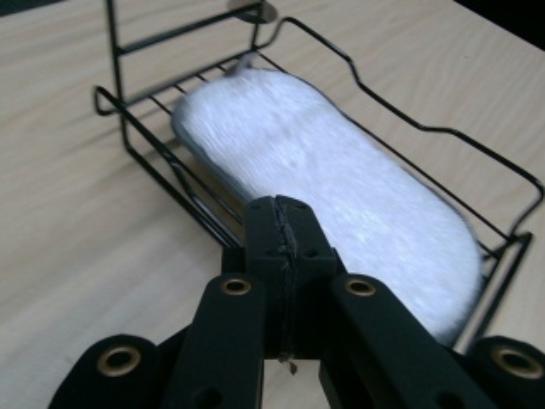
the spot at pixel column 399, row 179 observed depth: 0.18 m
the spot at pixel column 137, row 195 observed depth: 0.20 m
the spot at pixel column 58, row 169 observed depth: 0.20 m
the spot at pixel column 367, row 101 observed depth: 0.30 m
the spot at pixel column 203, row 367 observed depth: 0.05 m
